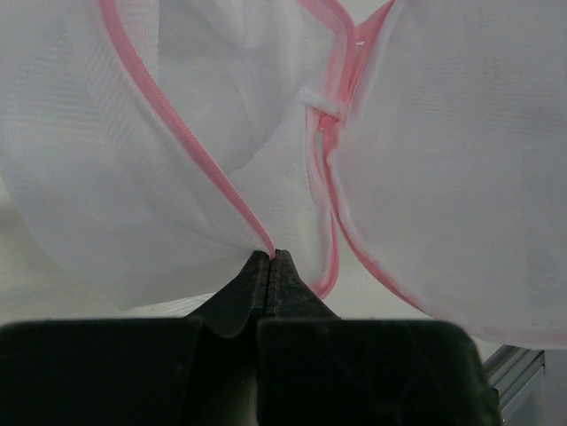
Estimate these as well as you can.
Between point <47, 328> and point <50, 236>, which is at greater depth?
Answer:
Point <50, 236>.
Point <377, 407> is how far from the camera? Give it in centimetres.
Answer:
2.9 cm.
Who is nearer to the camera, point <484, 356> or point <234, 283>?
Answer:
Point <234, 283>.
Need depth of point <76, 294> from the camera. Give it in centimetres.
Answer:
18.9 cm.
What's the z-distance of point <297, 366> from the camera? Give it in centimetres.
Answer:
3.2 cm.
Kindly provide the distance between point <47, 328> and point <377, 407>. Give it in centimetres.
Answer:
3.2 cm.
